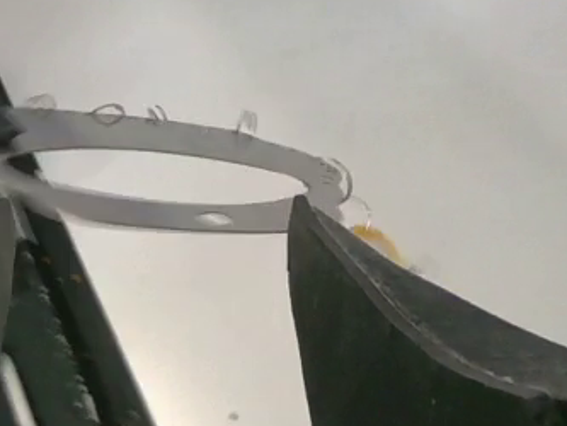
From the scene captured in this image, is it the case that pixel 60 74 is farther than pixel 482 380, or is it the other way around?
pixel 60 74

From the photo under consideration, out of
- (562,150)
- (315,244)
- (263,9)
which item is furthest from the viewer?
(263,9)

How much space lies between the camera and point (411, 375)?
0.085m

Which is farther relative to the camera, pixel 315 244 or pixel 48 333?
pixel 48 333

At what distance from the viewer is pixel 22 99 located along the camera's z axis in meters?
0.645

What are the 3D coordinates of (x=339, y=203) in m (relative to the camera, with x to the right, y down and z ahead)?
(0.037, -0.008, 0.537)

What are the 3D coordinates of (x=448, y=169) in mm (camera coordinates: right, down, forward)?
(110, -31, 529)

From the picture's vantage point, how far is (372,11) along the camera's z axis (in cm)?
58.4

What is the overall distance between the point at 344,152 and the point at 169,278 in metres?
0.160

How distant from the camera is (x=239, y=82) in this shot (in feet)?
1.948

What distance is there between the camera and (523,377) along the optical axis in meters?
0.075

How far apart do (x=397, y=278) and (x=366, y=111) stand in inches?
18.03

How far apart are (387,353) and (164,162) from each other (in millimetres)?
507

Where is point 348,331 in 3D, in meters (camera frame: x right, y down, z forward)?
(0.008, 0.016, 0.109)

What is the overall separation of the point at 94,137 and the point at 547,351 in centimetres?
20.9

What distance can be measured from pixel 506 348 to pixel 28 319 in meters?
0.534

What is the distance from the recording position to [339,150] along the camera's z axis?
0.554 metres

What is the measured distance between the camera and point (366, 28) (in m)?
0.580

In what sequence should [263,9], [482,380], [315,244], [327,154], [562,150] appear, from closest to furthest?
[482,380] → [315,244] → [562,150] → [327,154] → [263,9]

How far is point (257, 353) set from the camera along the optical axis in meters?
0.518

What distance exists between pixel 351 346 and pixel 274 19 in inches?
20.80

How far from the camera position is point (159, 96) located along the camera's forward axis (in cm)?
60.8

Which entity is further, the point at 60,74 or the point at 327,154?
the point at 60,74
